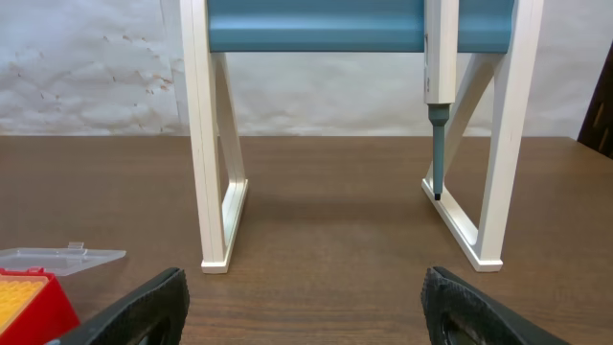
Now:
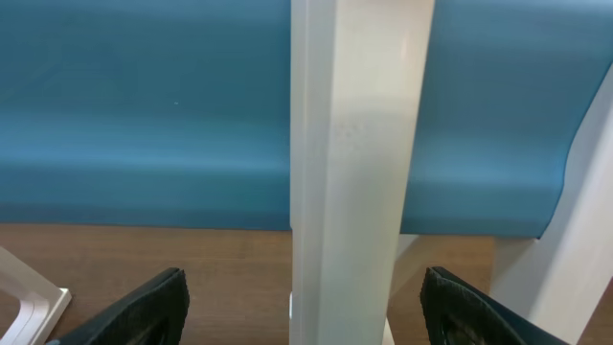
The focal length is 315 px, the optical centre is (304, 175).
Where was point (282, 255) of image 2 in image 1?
[371, 168]
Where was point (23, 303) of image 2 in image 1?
[230, 179]
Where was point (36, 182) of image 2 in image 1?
[345, 34]
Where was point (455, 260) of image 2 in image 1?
hidden
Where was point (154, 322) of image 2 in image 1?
on the gripper
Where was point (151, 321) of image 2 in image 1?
on the gripper
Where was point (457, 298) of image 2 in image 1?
on the gripper
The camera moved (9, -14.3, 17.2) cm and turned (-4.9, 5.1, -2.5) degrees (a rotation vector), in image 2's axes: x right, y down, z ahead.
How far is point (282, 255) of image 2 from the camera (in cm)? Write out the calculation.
Same point in image 1: (371, 168)
Lens distortion: small
With the camera's turn undone = (371, 168) rotated by (4.9, -5.1, 2.5) degrees = (343, 144)
Disparity in y = 144 - 255 = -111 px
Pixels from centre = 144 - 175 = -31 px
Depth = (focal length * move down - pixels from centre * move ahead) / disparity = (315 * (-14.3) - (-31) * 17.2) / (-111) = (-4504.5 - (-533.2)) / (-111) = -3971.3 / (-111) = 35.8 cm
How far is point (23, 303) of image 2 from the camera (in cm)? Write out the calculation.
Same point in image 1: (230, 179)
Lens distortion: small
With the camera's turn undone = (230, 179) rotated by (4.9, -5.1, 2.5) degrees = (200, 148)
Disparity in x = 200 - 23 = 177 px
Pixels from centre = 200 - 304 = -104 px
Depth = (focal length * move right - pixels from centre * move ahead) / disparity = (315 * 9 - (-104) * 17.2) / 177 = (2835 - (-1788.8)) / 177 = 4623.8 / 177 = 26.1 cm
